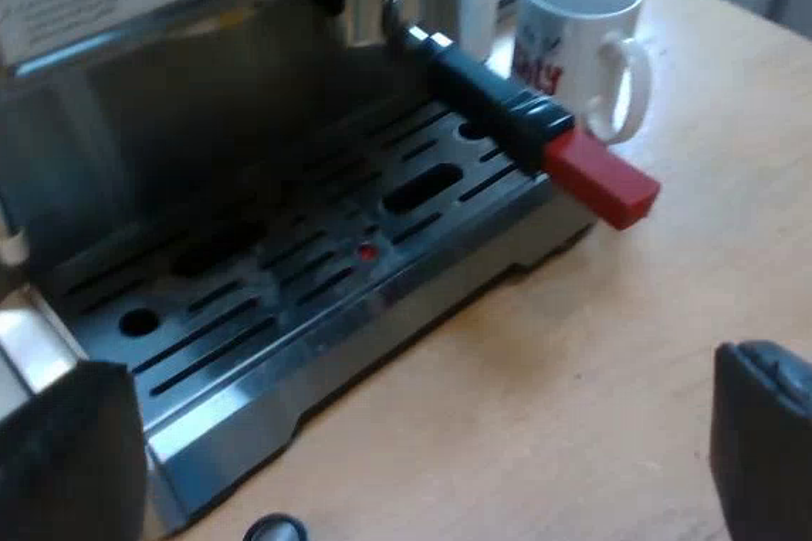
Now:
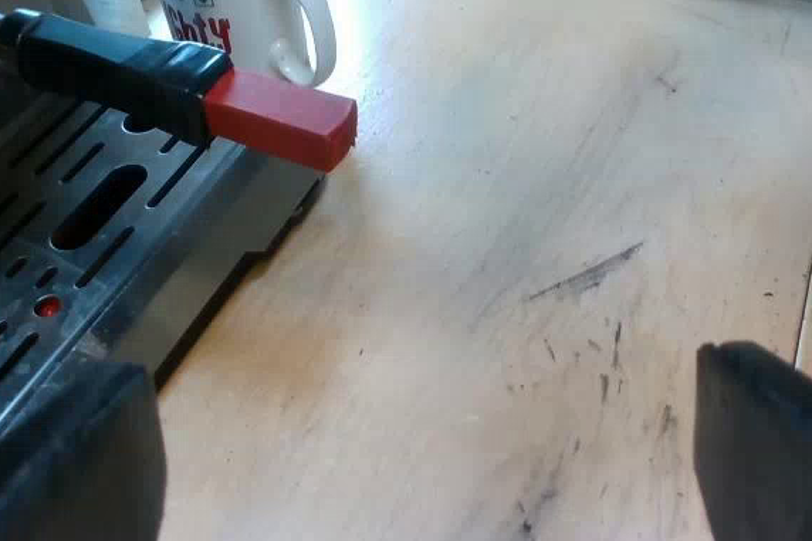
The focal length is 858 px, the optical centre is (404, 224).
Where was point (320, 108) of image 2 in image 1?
[631, 182]
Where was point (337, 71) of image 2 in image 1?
[635, 137]
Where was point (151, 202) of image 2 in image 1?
[460, 198]
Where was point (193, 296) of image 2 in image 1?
[466, 281]
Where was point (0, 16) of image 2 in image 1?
[422, 36]
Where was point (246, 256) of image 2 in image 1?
[513, 265]
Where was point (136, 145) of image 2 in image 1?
[463, 149]
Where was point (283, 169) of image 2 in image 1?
[566, 207]
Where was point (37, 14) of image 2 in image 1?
[448, 44]
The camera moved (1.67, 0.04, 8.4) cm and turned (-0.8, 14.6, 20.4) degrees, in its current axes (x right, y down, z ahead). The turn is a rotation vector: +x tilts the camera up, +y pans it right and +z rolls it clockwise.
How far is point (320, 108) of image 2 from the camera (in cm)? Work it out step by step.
Match in image 1: (631, 182)
Lens distortion: small
Without the rotation = (631, 182) rotated by (0.8, -14.6, -20.4) degrees = (382, 135)
Parallax in x = 382 − 320 = 62 px
Pixels from centre = 382 − 404 = -22 px
Depth = (focal length × move right − pixels from centre × move ahead) / parallax = (858 × 1.67 − (-22) × 8.4) / 62 = (1432.86 − (-184.8)) / 62 = 1617.66 / 62 = 26.1 cm
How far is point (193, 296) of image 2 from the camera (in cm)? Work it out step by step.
Match in image 1: (466, 281)
Lens distortion: small
Without the rotation = (466, 281) rotated by (0.8, -14.6, -20.4) degrees = (264, 283)
Parallax in x = 264 − 193 = 71 px
Pixels from centre = 264 − 404 = -140 px
Depth = (focal length × move right − pixels from centre × move ahead) / parallax = (858 × 1.67 − (-140) × 8.4) / 71 = (1432.86 − (-1176)) / 71 = 2608.86 / 71 = 36.7 cm
